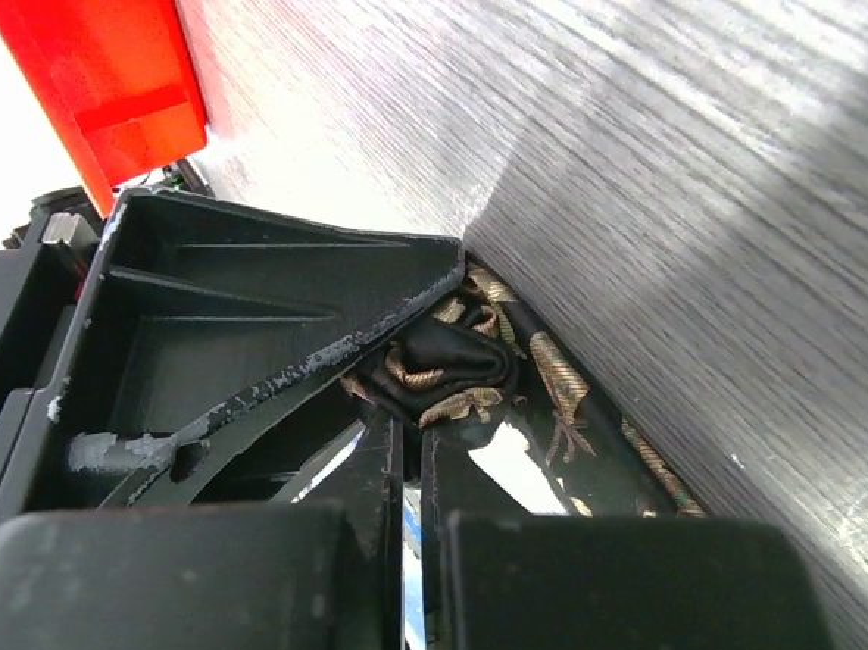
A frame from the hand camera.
Looking down from my wrist, is the red tray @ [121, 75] off to my left?
yes

Compute the distance along the gripper's forward axis from the finger tips to the red tray. Give it in cm. A rough figure will do.
roughly 21 cm

